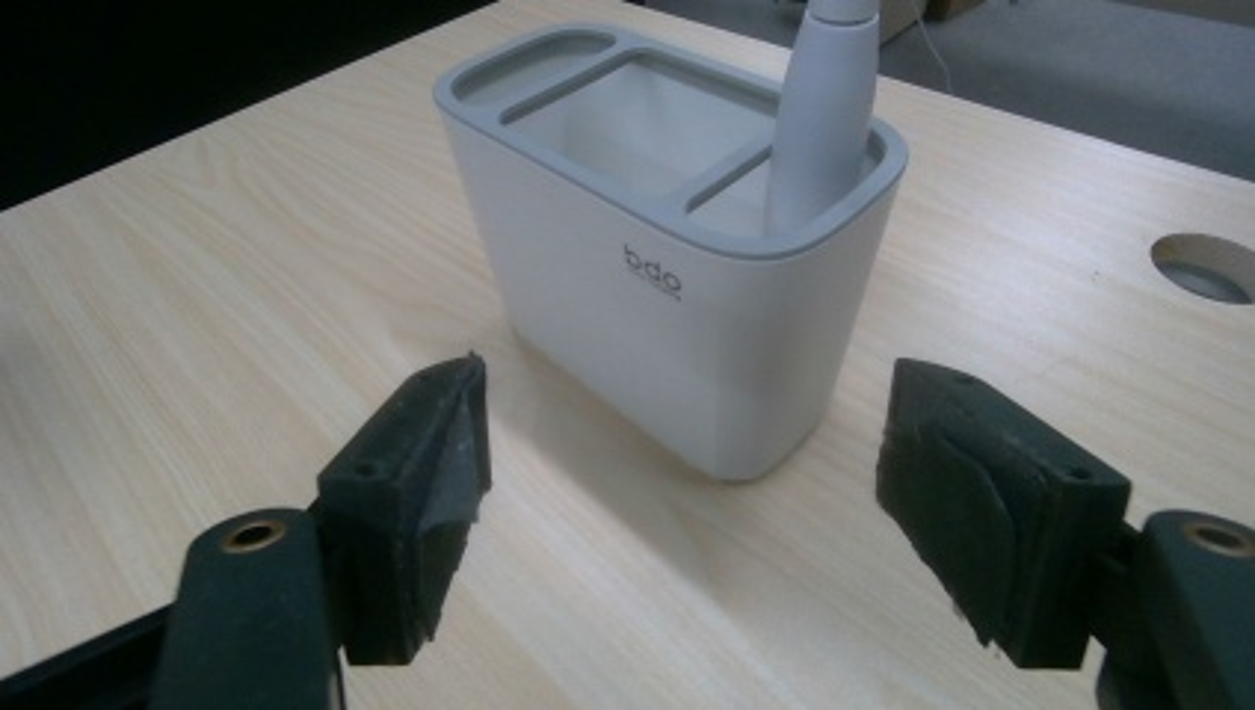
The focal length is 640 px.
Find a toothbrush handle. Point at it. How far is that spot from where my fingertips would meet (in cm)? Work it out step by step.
Where the fingertips would meet: at (676, 404), depth ≈ 11.2 cm
Toothbrush handle: at (821, 119), depth ≈ 15.7 cm
Forward = object depth − fingertip depth = 15.7 − 11.2 = 4.5 cm
Right of the fingertips ≈ 3.9 cm
Down from the fingertips ≈ -6.6 cm
Straight-line distance = √(forward² + right² + down²) = √(4.5² + 3.9² + (-6.6)²) = 8.9 cm
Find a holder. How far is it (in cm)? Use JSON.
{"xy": [652, 297], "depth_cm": 18.0}
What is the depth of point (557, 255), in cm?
21.0
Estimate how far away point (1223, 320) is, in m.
0.276
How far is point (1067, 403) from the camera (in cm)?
25.4
